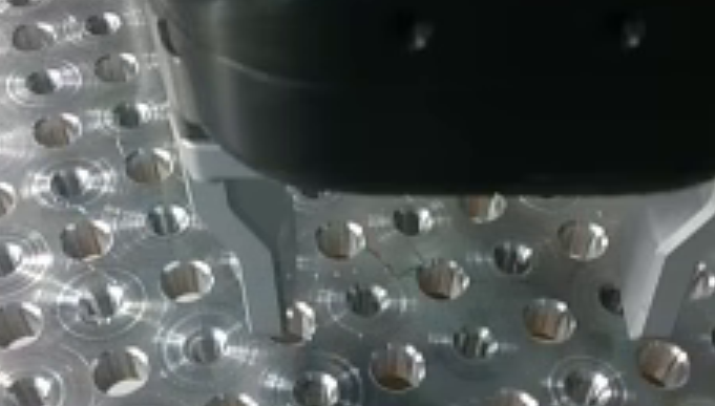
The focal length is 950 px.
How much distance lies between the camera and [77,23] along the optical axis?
209mm

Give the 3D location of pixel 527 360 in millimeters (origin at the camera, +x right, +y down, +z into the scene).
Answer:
(29, 26, 158)

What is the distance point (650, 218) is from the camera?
14.6 cm

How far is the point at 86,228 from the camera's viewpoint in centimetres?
17.4

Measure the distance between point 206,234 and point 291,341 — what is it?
0.028 meters

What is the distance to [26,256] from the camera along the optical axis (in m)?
0.169

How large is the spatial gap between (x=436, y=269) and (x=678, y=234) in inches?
1.86

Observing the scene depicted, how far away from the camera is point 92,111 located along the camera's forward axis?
7.57 inches

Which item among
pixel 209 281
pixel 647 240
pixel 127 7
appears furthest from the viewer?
pixel 127 7

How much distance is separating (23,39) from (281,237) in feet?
0.306

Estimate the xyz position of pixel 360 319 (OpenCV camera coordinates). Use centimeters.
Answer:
(0.1, 2.0, 16.3)

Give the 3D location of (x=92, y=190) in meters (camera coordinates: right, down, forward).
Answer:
(-0.049, -0.002, 0.179)

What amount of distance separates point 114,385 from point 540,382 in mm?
69

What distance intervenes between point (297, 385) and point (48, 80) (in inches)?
3.44

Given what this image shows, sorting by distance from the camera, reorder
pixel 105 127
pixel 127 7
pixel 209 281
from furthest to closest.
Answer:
pixel 127 7 > pixel 105 127 > pixel 209 281

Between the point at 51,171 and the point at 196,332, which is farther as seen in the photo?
the point at 51,171

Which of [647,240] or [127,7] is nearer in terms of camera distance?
[647,240]

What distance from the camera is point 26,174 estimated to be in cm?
18.1

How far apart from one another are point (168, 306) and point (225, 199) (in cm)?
3.9

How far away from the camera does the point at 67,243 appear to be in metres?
0.171

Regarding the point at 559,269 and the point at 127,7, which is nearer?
the point at 559,269

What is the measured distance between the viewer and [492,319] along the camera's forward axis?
0.163 m

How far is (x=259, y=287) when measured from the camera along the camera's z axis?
14.9 cm
